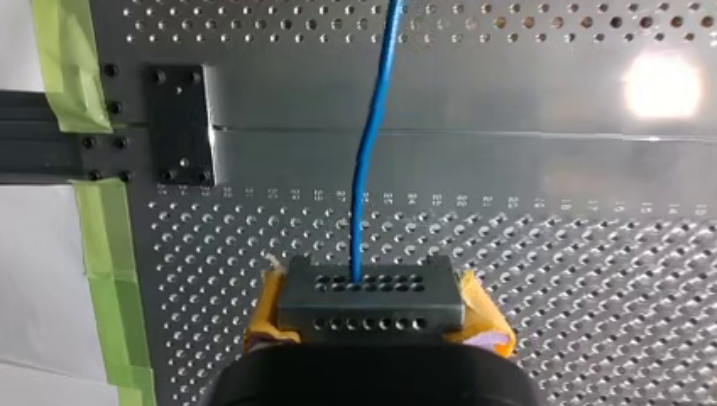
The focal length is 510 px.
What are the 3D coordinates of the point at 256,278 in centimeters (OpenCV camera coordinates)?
(-9.5, 5.5, 46.2)

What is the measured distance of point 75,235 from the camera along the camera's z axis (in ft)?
1.562

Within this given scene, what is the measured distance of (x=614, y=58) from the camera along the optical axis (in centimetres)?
36.8

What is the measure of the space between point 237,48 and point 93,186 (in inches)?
7.28

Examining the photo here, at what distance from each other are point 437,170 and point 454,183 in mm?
18

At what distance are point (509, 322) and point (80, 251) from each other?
39.8cm

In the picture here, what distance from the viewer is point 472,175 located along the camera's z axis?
0.407 meters

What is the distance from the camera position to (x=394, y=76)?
1.288 feet

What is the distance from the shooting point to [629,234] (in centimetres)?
40.3

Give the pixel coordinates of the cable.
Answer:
[366, 153]

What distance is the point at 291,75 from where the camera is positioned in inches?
15.89

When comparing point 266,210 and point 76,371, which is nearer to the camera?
point 266,210

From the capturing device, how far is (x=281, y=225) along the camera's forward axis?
44.3cm

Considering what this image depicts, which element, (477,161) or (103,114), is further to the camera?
(103,114)

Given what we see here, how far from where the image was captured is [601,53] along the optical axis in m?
0.368

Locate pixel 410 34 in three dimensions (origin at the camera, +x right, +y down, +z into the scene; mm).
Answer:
(37, -137, 382)

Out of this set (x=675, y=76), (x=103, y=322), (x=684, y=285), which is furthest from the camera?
(x=103, y=322)

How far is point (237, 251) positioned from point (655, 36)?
0.368 meters
